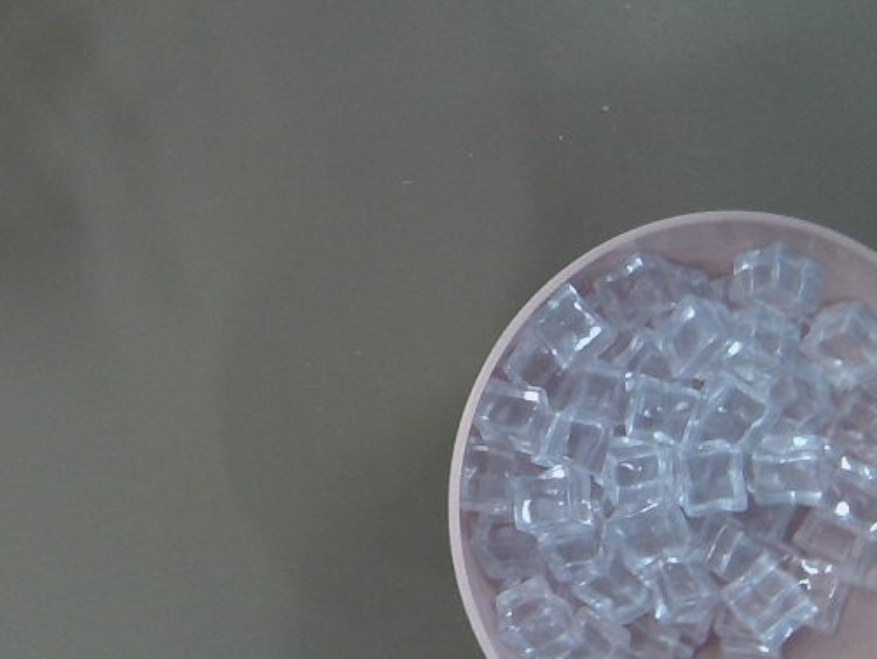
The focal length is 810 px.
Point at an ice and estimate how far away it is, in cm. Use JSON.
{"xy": [848, 341], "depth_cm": 30.3}
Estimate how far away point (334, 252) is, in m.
0.370
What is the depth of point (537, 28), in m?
0.379
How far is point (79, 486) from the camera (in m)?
0.359
